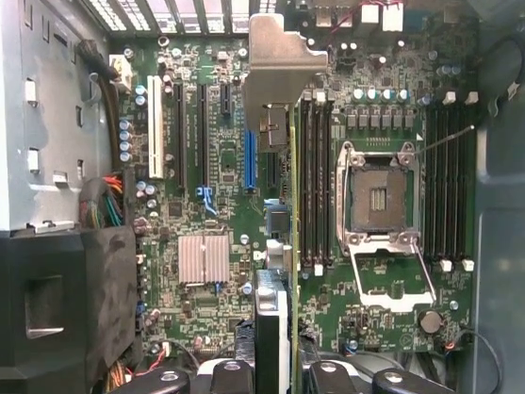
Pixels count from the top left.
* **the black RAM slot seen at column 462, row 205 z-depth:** 336 mm
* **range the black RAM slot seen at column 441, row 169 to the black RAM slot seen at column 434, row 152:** 17 mm
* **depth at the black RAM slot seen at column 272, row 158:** 330 mm
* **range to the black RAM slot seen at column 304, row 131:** 328 mm
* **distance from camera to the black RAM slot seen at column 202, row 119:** 326 mm
